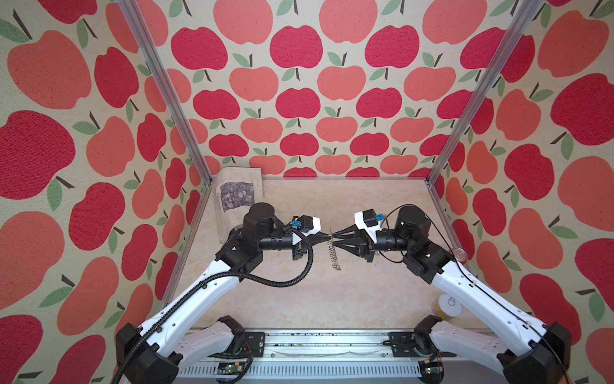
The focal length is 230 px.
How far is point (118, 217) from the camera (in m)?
0.689
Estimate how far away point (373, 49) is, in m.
0.840
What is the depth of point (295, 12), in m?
0.763
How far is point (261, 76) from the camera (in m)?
0.900
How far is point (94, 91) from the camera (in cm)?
60.8
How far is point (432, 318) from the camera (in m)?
0.682
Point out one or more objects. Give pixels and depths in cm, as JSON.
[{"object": "front aluminium base rail", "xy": [271, 357], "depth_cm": 73.4}]
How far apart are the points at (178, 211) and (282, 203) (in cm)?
45.6
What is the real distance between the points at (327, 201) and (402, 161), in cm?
44.0
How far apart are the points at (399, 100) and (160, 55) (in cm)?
92.2
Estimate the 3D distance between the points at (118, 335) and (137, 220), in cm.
46.9
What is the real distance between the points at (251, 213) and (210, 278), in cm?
15.4
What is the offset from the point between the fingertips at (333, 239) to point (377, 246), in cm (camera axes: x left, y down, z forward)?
-10.7, 1.2, -3.7
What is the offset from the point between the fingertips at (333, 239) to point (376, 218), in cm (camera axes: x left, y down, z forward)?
-8.8, -6.3, -9.1
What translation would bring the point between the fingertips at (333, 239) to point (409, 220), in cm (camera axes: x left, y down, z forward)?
-15.9, -5.7, -10.1
